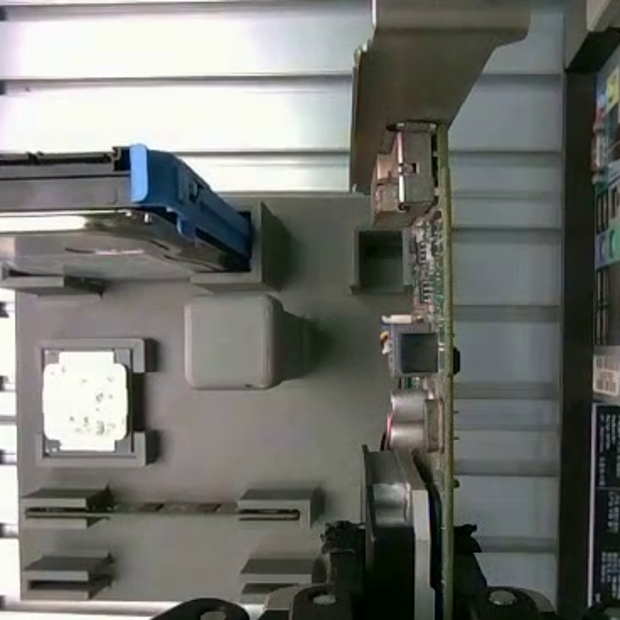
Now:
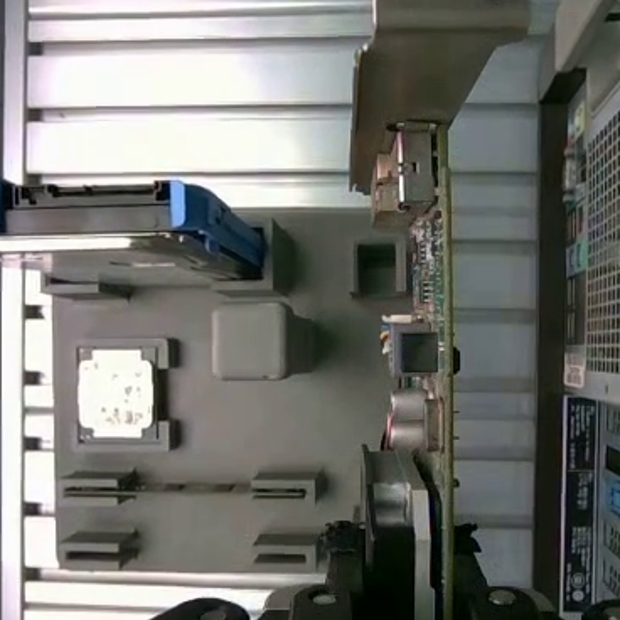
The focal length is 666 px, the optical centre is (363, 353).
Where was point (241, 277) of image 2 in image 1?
[226, 268]
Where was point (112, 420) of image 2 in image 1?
[81, 431]
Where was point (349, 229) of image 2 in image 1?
[350, 215]
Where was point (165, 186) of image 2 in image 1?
[125, 152]
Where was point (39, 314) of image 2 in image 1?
[3, 311]
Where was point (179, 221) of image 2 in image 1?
[141, 195]
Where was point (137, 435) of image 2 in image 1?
[109, 448]
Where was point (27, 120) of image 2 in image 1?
out of view
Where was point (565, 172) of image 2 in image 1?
[594, 150]
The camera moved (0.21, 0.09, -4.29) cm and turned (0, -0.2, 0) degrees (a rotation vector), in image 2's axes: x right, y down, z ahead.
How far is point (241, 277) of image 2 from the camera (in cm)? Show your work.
In image 1: (226, 268)
Lens distortion: small
With the camera's turn undone = (226, 268) rotated by (0, 0.2, 0) degrees = (228, 268)
Disparity in x = 228 - 241 = -13 px
Pixels from centre = 228 - 363 = -135 px
Depth = (focal length × move right - pixels from centre × move ahead) / disparity = (666 × 0.21 - (-135) × (-4.29)) / (-13) = (139.86 - 579.15) / (-13) = -439.29 / (-13) = 33.8 cm
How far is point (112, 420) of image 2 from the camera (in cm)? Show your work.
In image 1: (81, 431)
Lens distortion: small
With the camera's turn undone = (81, 431) rotated by (0, 0.2, 0) degrees = (84, 431)
Disparity in x = 84 - 112 = -28 px
Pixels from centre = 84 - 363 = -279 px
Depth = (focal length × move right - pixels from centre × move ahead) / disparity = (666 × 0.21 - (-279) × (-4.29)) / (-28) = (139.86 - 1196.91) / (-28) = -1057.05 / (-28) = 37.8 cm
